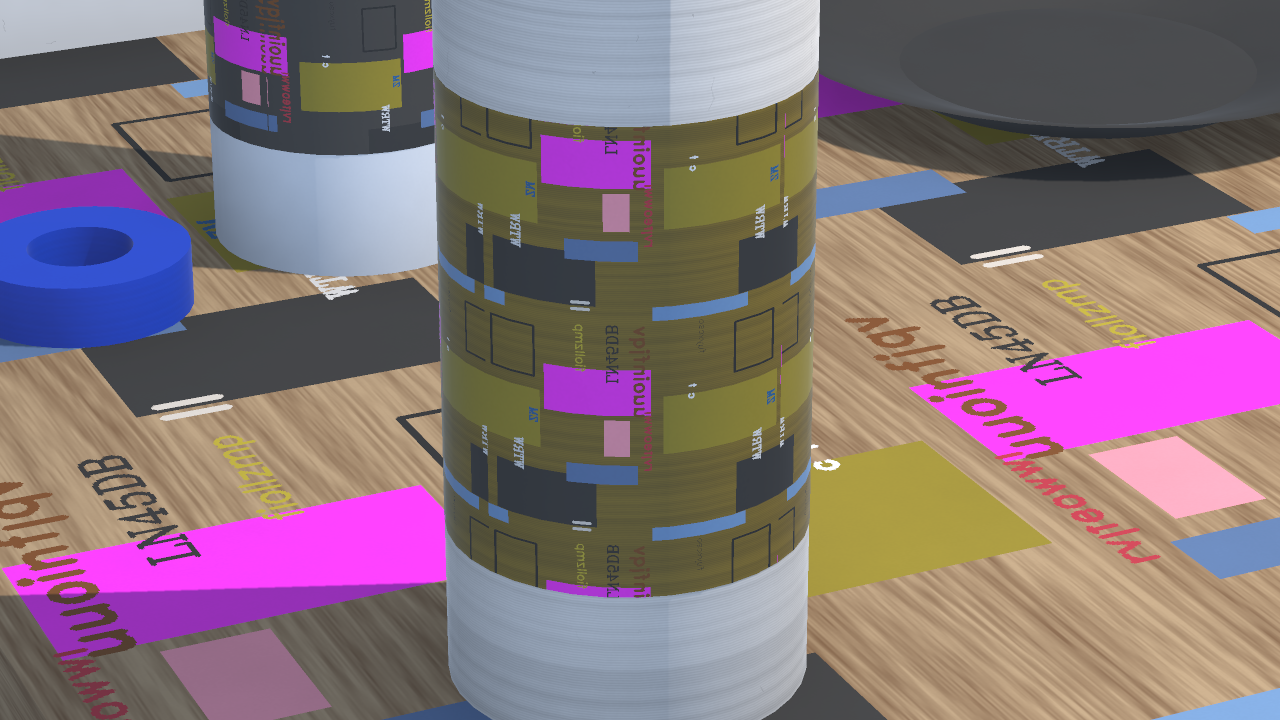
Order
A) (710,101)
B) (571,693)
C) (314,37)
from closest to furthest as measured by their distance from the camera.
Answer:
(710,101)
(571,693)
(314,37)

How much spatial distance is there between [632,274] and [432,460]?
0.677ft

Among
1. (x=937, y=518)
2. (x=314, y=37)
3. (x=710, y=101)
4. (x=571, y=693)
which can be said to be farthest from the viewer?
(x=314, y=37)

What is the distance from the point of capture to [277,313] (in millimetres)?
1074

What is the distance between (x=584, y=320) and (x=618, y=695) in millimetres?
95

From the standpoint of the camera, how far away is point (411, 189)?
109.5 cm

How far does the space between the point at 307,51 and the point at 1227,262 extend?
0.961 ft

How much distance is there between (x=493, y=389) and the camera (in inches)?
31.91

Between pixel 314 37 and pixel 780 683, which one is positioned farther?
pixel 314 37

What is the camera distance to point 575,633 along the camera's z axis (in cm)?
82.4

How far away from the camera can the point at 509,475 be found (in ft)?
2.677

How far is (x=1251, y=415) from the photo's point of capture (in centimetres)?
100.6

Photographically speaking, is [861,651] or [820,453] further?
[820,453]

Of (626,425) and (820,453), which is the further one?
(820,453)

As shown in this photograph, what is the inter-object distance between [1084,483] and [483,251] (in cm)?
23.6

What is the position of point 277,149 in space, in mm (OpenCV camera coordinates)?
(-111, -64, 1088)

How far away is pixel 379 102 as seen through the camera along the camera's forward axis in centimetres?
107.9

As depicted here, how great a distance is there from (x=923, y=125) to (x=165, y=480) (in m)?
0.361

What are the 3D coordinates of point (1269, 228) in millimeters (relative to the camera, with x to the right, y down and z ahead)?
(201, -42, 1137)

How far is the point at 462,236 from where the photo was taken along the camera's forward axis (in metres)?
0.804

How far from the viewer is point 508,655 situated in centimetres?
83.6

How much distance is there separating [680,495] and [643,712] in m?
0.056

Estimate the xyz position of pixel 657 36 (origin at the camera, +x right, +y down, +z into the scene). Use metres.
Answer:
(0.004, -0.070, 0.764)
